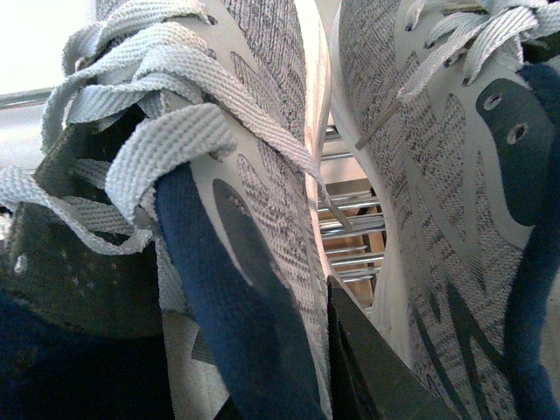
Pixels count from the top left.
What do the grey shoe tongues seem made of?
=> Woven fabric
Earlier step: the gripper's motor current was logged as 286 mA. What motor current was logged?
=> 286 mA
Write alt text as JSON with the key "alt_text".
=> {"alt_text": "Close-up of grey sneakers with pale laces and dark blue lining, with metal bars behind them"}
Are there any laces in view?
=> Yes, pale laces are visible.
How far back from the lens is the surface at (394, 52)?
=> I'd estimate 0.121 meters.
